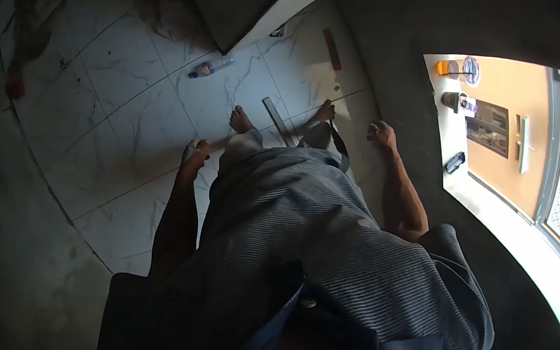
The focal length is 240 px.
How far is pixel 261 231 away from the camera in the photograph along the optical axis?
25.2cm

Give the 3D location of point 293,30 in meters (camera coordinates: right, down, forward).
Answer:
(0.089, -0.755, 1.089)

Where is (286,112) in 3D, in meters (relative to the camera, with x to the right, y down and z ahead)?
(0.040, -0.341, 1.265)

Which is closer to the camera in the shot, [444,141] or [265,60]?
[444,141]

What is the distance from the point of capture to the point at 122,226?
1525 millimetres

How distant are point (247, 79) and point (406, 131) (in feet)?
2.797

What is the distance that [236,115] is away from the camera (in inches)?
49.06

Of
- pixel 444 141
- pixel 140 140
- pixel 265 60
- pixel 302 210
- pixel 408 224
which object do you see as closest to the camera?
pixel 302 210

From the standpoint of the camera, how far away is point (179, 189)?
46.5 centimetres

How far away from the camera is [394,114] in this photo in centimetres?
107.9

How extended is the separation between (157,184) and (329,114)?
3.771 ft

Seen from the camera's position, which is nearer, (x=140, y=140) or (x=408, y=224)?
(x=408, y=224)

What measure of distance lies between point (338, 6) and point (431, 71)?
632 millimetres

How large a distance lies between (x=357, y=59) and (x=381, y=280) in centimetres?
123.0

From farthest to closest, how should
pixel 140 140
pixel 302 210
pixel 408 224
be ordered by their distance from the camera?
pixel 140 140 > pixel 408 224 > pixel 302 210

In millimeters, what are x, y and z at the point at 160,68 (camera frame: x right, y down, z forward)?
(-671, -611, 1130)

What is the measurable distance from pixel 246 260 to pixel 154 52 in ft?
4.430

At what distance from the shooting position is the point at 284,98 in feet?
4.086

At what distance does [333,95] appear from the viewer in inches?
49.45

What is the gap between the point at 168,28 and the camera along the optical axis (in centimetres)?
100.6

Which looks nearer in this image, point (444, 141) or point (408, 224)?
point (408, 224)

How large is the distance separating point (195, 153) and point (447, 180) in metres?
0.937

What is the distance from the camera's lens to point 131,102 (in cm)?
120.2
